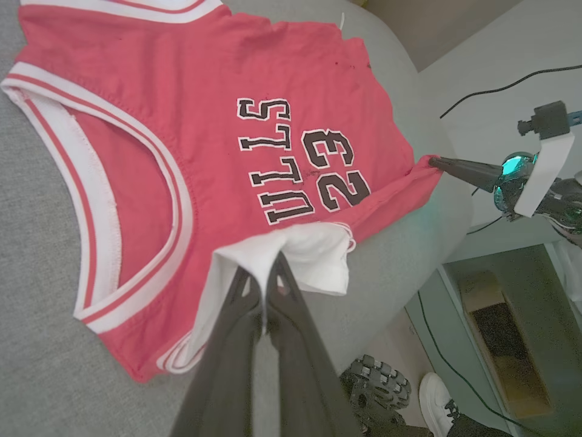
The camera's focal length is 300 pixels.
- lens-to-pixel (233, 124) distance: 251 mm
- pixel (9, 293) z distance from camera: 130 mm
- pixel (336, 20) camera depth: 477 mm
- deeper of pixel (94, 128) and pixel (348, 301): pixel (348, 301)
